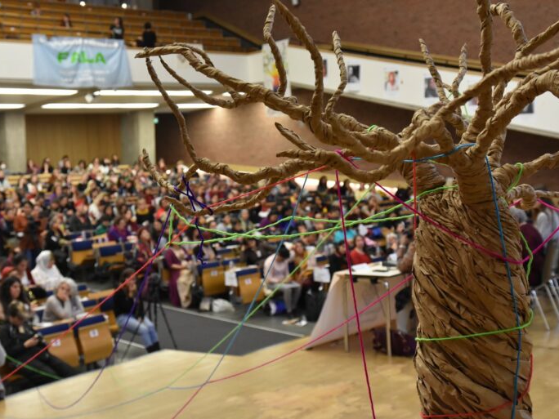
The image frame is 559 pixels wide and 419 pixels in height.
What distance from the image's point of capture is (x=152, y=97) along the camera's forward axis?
67.2 ft

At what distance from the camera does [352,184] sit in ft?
61.8

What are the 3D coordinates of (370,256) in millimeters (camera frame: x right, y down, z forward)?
(1321, 675, 10188)

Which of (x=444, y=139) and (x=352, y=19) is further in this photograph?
(x=352, y=19)

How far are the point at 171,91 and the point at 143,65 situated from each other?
7.90 feet

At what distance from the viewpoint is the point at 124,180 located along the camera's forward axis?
1670cm

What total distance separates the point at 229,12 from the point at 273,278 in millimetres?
14882

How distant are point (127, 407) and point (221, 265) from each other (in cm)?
444

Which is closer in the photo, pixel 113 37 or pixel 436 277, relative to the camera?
pixel 436 277

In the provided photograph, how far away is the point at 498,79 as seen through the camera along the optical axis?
185cm

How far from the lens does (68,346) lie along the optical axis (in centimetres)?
655

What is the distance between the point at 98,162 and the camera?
20.1 meters

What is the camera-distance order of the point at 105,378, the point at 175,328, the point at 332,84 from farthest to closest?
1. the point at 332,84
2. the point at 175,328
3. the point at 105,378

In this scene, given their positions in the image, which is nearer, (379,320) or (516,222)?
(516,222)

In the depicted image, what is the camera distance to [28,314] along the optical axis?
6.44 m

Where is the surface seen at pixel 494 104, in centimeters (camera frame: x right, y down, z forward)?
(87, -43, 284)

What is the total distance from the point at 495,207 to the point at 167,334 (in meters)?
6.64

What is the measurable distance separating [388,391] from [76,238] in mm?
7396

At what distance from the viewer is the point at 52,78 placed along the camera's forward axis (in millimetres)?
15822

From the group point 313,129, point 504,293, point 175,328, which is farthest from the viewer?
point 175,328

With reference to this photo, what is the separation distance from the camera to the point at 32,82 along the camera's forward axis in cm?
1593

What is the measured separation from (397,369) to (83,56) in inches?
493

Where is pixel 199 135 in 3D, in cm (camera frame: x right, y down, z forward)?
(-273, -253, 2383)
